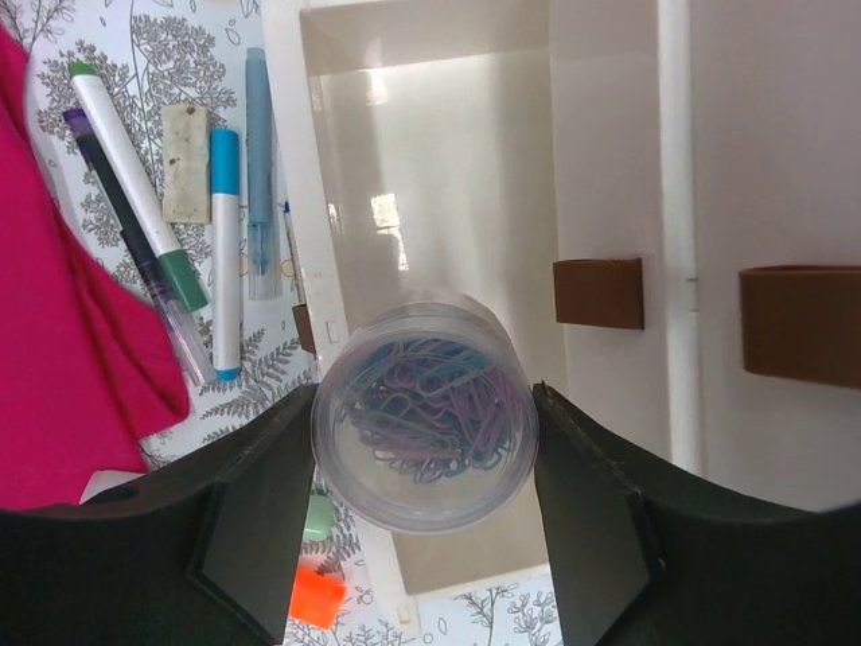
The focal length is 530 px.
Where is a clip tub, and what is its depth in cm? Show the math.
Pixel: (424, 451)
Endpoints: (375, 320), (468, 526)
Size in pixels = √((468 - 375)² + (526 - 320)²) = 226 px
Real size ≈ 6.0 cm
Distance = focal length × real size / size in pixels = 530 × 6.0 / 226 = 14.1 cm
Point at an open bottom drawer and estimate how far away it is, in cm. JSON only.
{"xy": [444, 175], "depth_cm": 27.2}
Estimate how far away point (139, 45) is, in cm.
24.7
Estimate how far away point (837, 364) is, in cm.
8.9
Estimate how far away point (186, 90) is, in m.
0.25
